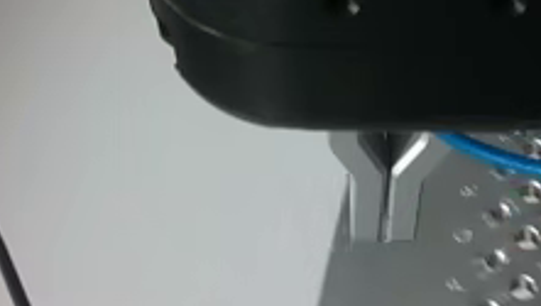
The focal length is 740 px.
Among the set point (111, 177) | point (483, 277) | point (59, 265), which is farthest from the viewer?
point (111, 177)

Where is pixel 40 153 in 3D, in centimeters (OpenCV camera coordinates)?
(-11.0, 0.0, 36.9)

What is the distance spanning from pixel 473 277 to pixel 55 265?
6.92 inches

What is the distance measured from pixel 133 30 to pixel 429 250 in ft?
0.712

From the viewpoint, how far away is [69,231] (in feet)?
1.092

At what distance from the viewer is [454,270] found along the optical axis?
26.1cm

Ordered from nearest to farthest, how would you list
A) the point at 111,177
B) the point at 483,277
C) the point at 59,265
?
the point at 483,277, the point at 59,265, the point at 111,177

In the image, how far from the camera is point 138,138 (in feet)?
1.164

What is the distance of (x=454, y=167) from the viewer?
28.7 centimetres

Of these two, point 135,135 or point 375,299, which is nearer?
point 375,299

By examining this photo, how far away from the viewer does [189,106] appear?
35.8cm

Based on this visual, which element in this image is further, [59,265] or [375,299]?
[59,265]

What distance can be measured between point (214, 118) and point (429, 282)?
13.5cm

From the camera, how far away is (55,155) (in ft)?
1.196

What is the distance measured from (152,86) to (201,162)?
6.2 cm

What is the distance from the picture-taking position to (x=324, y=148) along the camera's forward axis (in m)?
0.316

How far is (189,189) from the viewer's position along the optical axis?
1.070ft

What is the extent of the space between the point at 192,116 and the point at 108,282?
8.8cm

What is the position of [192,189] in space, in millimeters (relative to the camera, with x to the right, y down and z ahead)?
(-34, 16, 326)

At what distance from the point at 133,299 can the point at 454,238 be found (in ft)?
0.422

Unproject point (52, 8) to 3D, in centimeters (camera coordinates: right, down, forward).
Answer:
(-12.4, -8.2, 44.1)

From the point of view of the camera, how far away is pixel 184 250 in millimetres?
307

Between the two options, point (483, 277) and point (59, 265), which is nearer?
point (483, 277)
